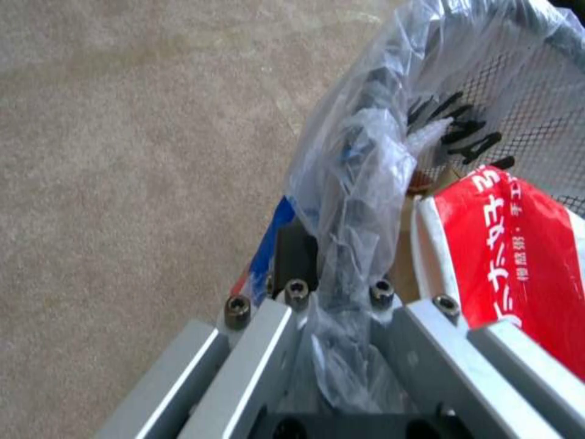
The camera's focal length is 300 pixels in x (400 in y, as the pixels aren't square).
Question: What depth does the camera see the point at 177,252 at in inches? Digits only.
Answer: 17.4

Question: What depth does the camera see the point at 52,122 at in inches? Digits only.
Answer: 18.1

Question: What depth does the camera see the point at 88,224 at in inches? Digits only.
Answer: 16.5

Question: What depth does the camera see the point at 398,117 at in inches? Digits only.
Answer: 4.2

Question: What depth does the camera see the point at 538,264 at in inches? Digits only.
Answer: 5.4

Question: What depth does the camera see the point at 230,123 at in inches? Digits only.
Answer: 22.7

Question: How far away does the point at 80,105 sit from the point where this was shot in inches? Digits only.
Answer: 19.3

